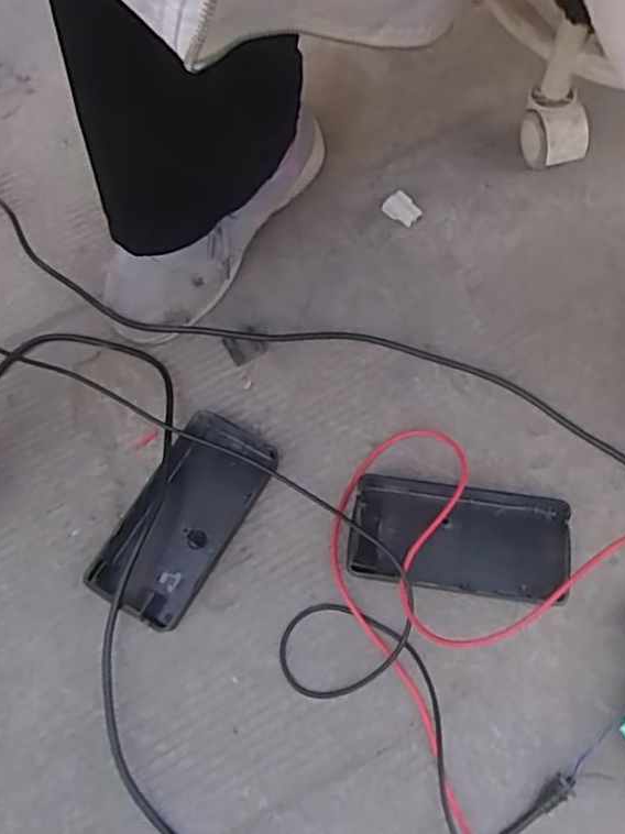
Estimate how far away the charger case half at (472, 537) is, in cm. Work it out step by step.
Edge pixels: (350, 531), (571, 562)
True size ≈ 15.4 cm
Size in the image = √((571 - 350)² + (562 - 531)²) = 223 px
Focal length ≈ 680 px
Depth = focal length · true size / size in the image = 680 · 15.4 / 223 = 47.0 cm
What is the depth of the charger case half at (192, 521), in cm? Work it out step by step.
Edge pixels: (241, 425), (123, 611)
True size ≈ 15.5 cm
Size in the image = √((241 - 123)² + (611 - 425)²) = 220 px
Depth = focal length · true size / size in the image = 680 · 15.5 / 220 = 47.9 cm
